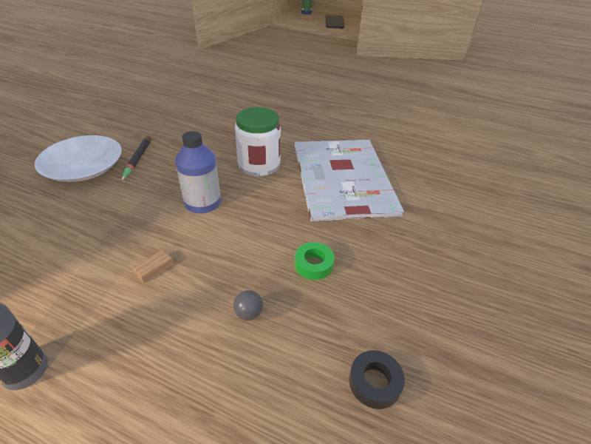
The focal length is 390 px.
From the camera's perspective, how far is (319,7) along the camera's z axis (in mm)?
1576

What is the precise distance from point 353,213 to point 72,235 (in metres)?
0.467

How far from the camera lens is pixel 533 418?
1.445 feet

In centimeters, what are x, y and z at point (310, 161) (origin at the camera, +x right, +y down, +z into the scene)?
(3.1, -12.3, 78.8)

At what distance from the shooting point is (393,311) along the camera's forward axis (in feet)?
1.771

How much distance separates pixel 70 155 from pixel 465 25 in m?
1.155

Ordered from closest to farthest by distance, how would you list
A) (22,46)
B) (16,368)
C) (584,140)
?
(16,368)
(584,140)
(22,46)

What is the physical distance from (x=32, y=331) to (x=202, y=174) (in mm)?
315

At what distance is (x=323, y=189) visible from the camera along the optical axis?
721 millimetres

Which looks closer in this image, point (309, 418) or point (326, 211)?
point (309, 418)

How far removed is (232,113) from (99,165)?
33.4cm

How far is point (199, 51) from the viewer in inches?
49.18

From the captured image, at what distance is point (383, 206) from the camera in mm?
691

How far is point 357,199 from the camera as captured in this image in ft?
2.309

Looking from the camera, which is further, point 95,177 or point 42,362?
point 95,177

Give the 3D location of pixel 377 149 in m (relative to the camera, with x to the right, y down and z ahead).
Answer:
(0.179, -0.160, 0.851)

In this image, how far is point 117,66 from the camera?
113.9 cm
